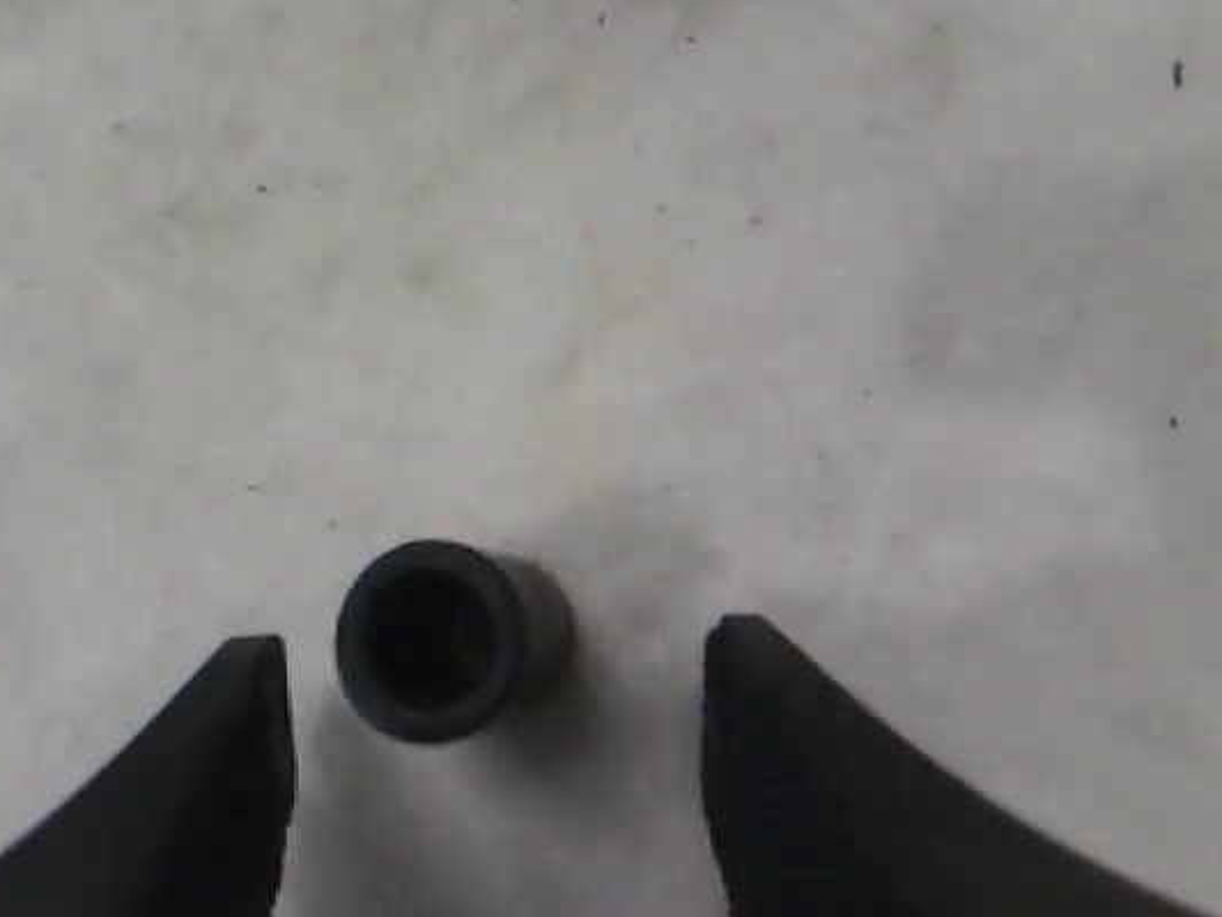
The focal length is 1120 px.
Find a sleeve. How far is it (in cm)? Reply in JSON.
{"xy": [437, 640], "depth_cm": 12.8}
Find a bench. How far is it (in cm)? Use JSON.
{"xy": [97, 256], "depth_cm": 15.3}
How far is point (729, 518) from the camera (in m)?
0.131
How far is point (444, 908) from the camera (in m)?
0.129
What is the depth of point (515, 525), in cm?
13.6
